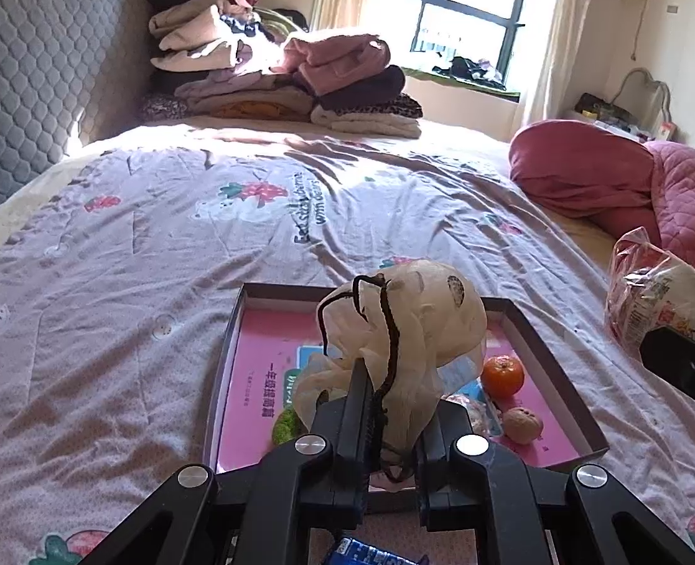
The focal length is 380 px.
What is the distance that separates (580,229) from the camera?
2.482 ft

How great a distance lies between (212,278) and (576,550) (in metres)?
0.418

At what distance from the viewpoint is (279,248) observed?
0.500 meters

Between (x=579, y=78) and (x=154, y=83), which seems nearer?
(x=154, y=83)

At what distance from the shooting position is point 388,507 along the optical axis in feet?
0.715

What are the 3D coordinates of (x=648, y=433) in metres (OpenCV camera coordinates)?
(0.297, 0.158, 0.278)

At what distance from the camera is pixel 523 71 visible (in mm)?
2654

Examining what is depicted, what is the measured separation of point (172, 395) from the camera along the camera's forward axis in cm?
28.3

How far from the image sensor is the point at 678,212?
0.582 meters

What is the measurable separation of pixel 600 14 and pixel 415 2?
165.2 centimetres

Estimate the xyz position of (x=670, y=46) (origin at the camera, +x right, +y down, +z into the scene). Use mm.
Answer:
(2405, -1825, 1720)

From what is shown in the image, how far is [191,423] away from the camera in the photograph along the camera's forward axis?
0.868 feet

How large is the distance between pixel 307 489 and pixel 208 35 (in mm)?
1347

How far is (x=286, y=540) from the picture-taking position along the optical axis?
0.175ft

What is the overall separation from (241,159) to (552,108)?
2702mm

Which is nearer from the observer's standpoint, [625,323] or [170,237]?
[625,323]

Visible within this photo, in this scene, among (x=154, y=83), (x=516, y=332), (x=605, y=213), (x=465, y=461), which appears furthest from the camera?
(x=154, y=83)

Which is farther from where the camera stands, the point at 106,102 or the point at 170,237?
the point at 106,102

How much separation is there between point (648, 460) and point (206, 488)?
1.242 feet

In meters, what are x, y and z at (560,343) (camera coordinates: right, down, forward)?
(0.253, 0.076, 0.405)

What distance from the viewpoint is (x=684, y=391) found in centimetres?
9.5

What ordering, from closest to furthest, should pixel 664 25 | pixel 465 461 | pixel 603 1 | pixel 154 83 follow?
pixel 465 461 → pixel 154 83 → pixel 664 25 → pixel 603 1

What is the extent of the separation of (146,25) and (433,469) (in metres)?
1.499
